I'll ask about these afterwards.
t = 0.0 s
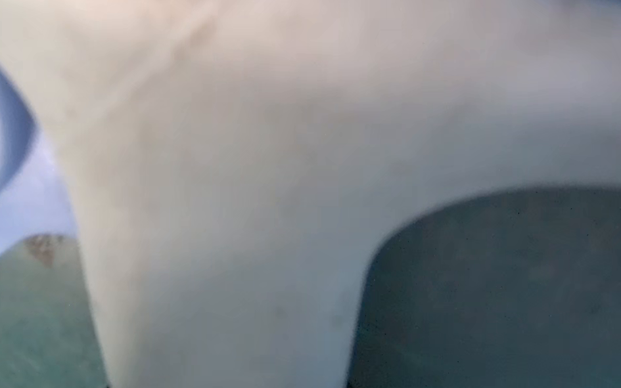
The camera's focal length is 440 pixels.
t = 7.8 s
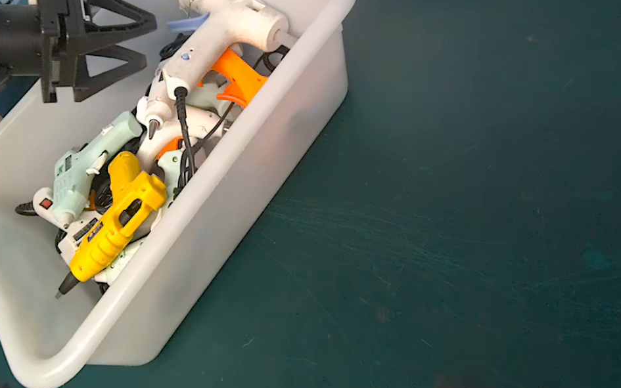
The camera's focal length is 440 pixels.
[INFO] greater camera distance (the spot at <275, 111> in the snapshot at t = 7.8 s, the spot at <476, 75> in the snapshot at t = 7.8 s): spot at <476, 75> in the snapshot at t = 7.8 s
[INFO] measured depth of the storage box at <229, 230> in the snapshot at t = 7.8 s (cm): 39.3
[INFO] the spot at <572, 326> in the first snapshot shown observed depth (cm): 9.7
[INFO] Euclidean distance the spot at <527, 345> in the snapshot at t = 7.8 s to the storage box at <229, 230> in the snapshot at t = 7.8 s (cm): 22.6
